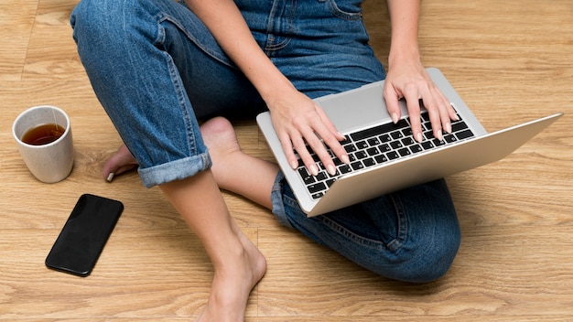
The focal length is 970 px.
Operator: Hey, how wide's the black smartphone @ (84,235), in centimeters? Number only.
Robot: 6.3
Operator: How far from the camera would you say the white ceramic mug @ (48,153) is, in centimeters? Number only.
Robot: 137.5
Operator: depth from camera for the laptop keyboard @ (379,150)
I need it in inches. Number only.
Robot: 49.7
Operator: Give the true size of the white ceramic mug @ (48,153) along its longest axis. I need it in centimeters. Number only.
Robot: 11.3
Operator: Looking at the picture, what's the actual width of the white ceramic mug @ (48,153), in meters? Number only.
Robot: 0.076
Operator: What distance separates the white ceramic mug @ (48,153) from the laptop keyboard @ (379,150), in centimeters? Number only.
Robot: 47.3
